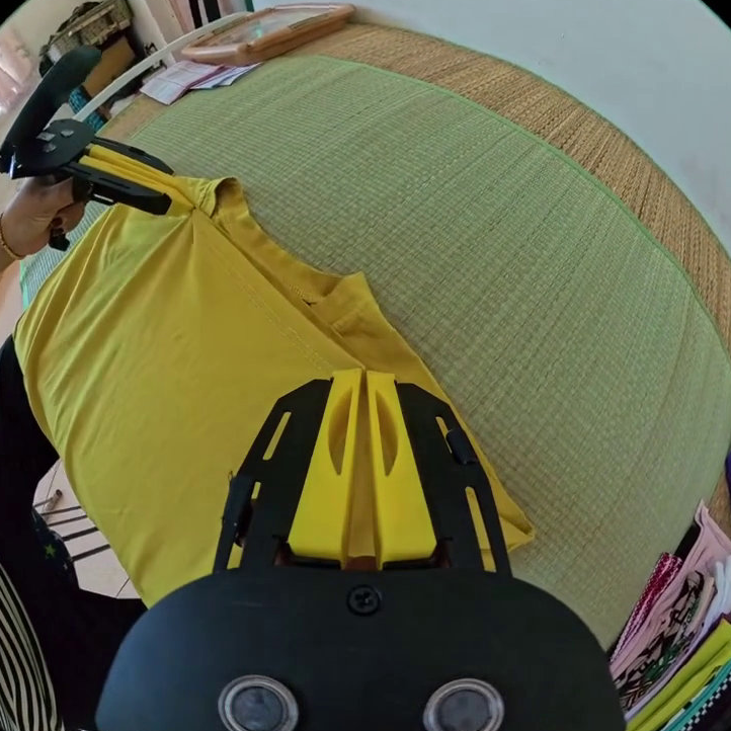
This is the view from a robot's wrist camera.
How far into the scene is the spot at pixel [576, 402], counting from the camera? Tell me briefly. Roughly 23.5 centimetres from the viewpoint.
How far into the scene is the spot at pixel [258, 417], counting from the camera? Tell me briefly. Roughly 23.7 centimetres from the viewpoint.
How far into the scene is the spot at pixel [225, 342], counting from the camera? Tell me briefly. Roughly 25.6 centimetres from the viewpoint.
How far into the scene is the spot at pixel [211, 310], counting from the camera? Tell me briefly. Roughly 26.4 centimetres from the viewpoint.
How far into the scene is the spot at pixel [496, 189], counting from the camera? Tell me briefly. Roughly 28.8 centimetres from the viewpoint.
